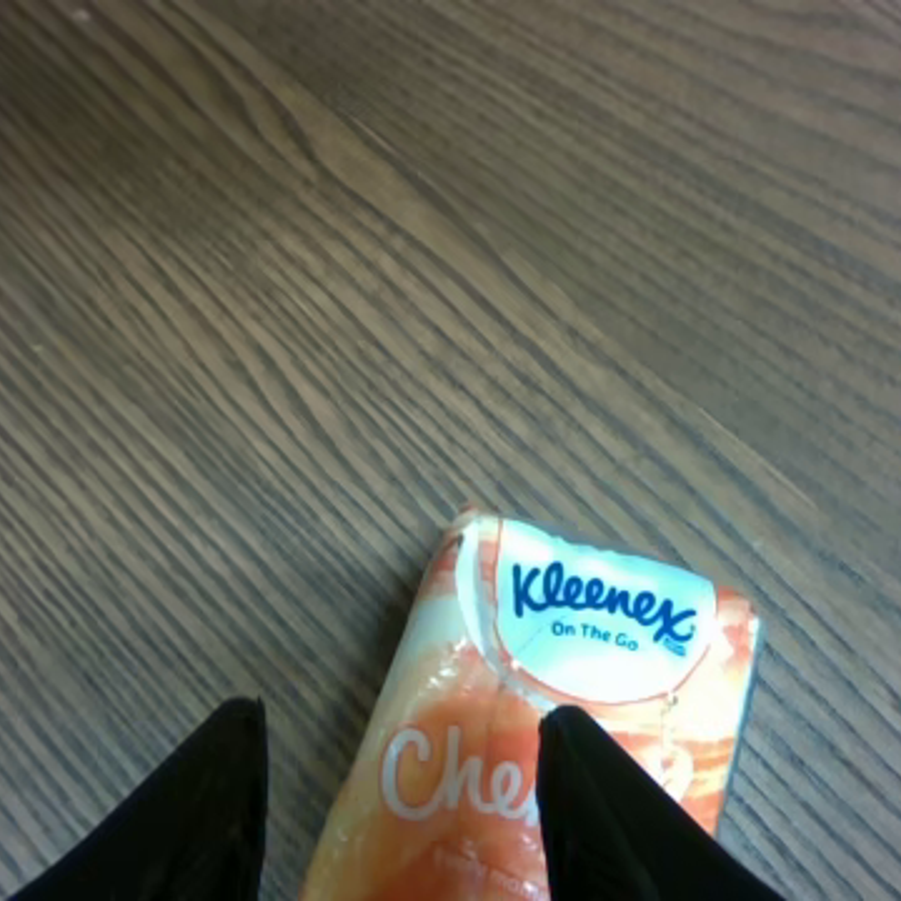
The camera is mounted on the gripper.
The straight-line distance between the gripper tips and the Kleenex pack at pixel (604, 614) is 1.6 inches.
